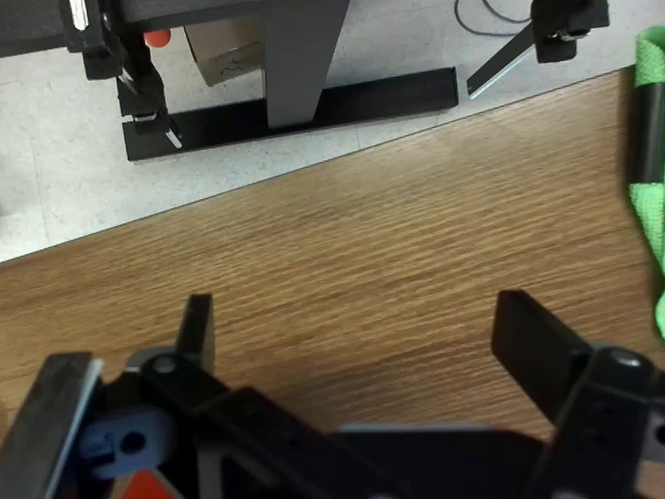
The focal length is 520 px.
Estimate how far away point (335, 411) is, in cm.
27.5
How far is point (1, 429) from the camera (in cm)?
27.9
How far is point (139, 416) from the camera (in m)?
0.111
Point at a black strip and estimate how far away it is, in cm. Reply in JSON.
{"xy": [653, 94], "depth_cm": 26.1}
